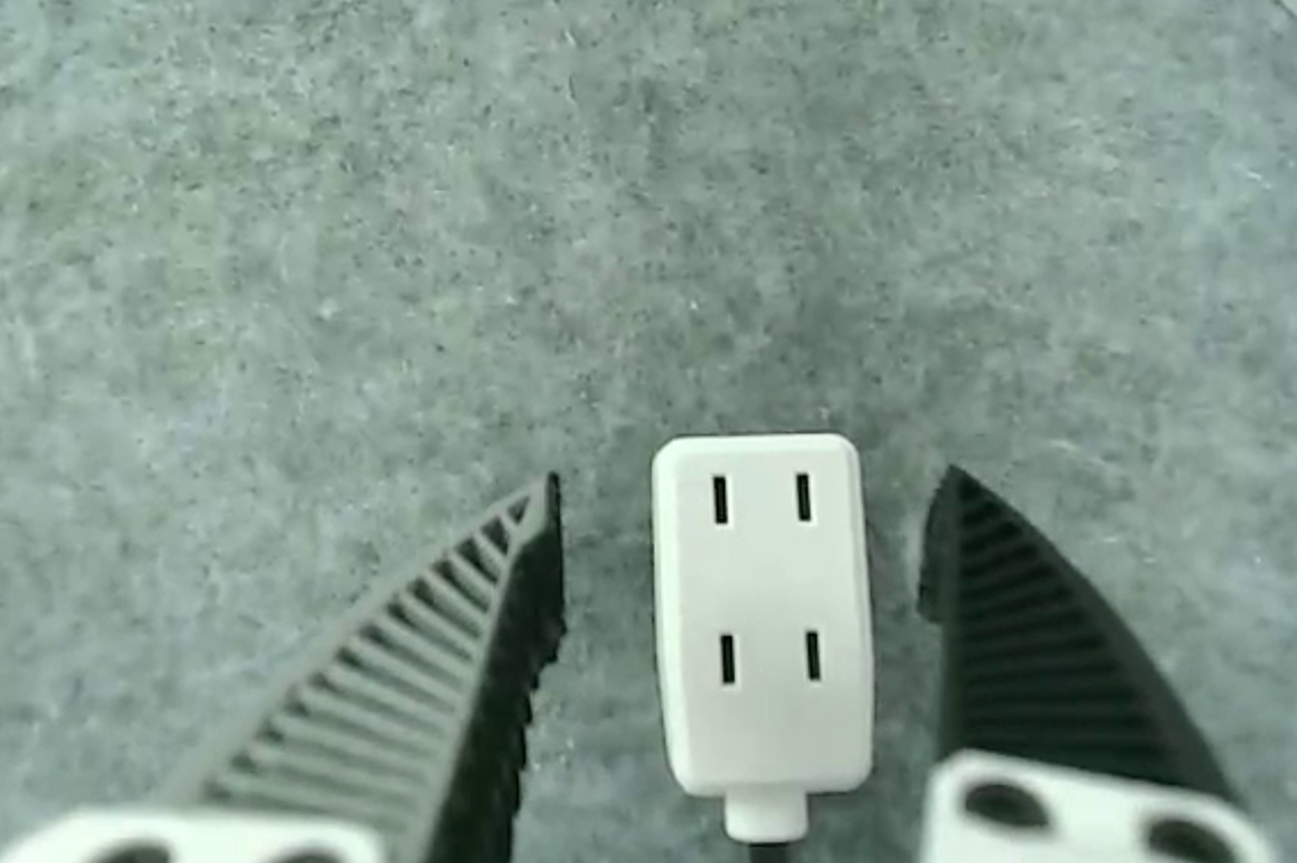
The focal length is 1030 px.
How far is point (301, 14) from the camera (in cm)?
18.5
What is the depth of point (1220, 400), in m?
0.179
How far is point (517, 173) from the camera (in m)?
0.180
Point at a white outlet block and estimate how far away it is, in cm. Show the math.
Position in the image: (760, 611)
Opposite edges: (657, 643), (871, 636)
Size in the image = √((871 − 657)² + (643 − 636)²) = 214 px
True size ≈ 3.0 cm
Depth = focal length × true size ÷ size in the image = 1030 × 3.0 ÷ 214 = 14.4 cm
